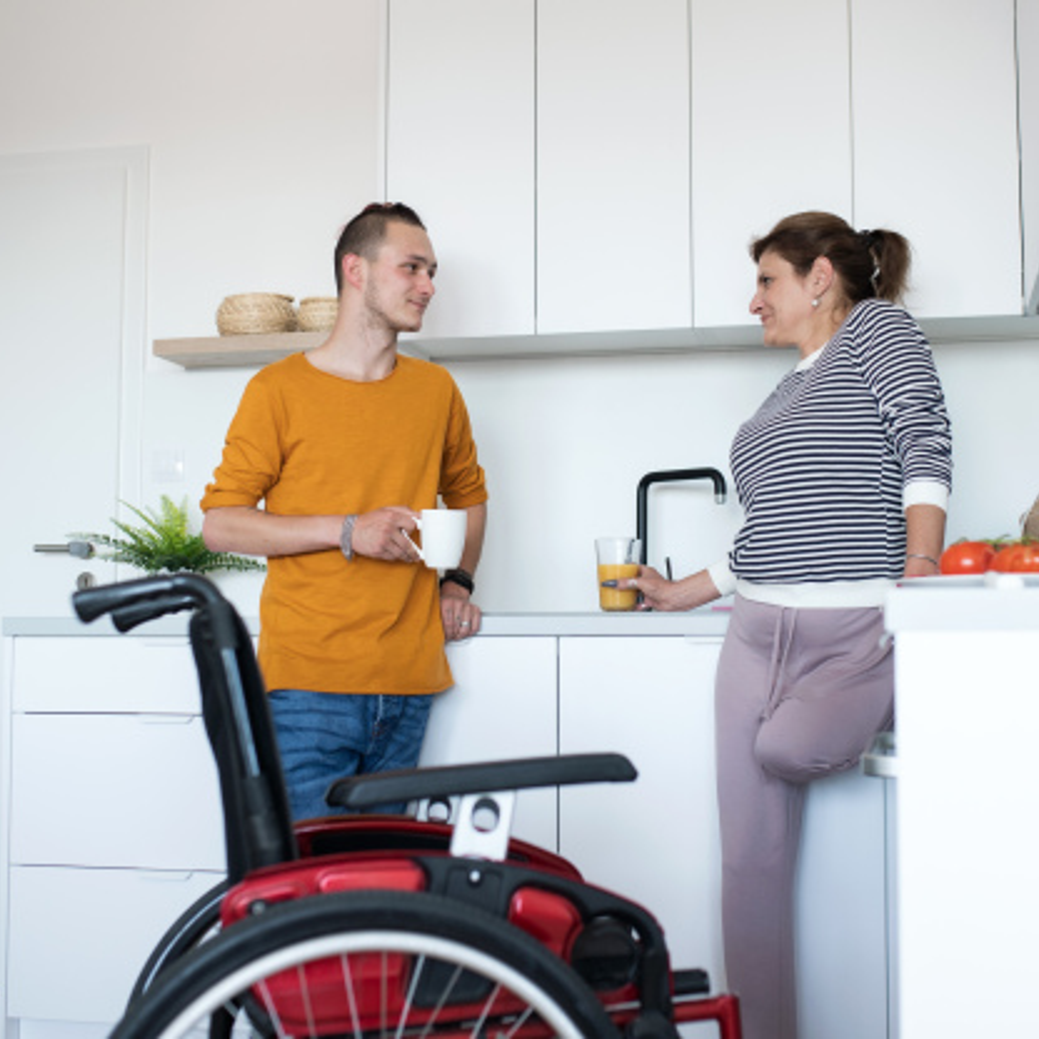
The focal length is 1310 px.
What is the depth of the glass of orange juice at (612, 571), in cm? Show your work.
Edges: (617, 537), (619, 611)
True span ≈ 14.5 cm
Span in the image = √((619 − 617)² + (611 − 537)²) = 74 px
Depth = focal length × true span / span in the image = 1310 × 14.5 / 74 = 256.7 cm
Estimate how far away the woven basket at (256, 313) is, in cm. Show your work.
Edges: (215, 315), (295, 311)
True span ≈ 18.1 cm
Span in the image = √((295 − 215)² + (315 − 311)²) = 80 px
Depth = focal length × true span / span in the image = 1310 × 18.1 / 80 = 296.4 cm
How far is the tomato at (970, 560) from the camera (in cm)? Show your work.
Edges: (940, 557), (992, 557)
True span ≈ 4.9 cm
Span in the image = 992 − 940 = 52 px
Depth = focal length × true span / span in the image = 1310 × 4.9 / 52 = 123.4 cm
